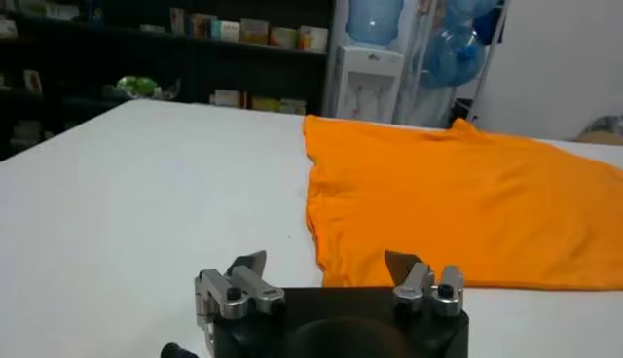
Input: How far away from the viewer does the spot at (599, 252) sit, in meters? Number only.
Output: 0.316
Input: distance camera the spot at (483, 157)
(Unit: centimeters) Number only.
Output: 54.4
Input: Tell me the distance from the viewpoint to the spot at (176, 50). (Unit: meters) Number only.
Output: 1.788
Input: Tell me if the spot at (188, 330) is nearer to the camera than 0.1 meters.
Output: no
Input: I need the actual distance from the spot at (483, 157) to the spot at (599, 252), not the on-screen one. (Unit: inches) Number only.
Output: 10.1
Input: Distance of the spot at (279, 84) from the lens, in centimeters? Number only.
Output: 188.6
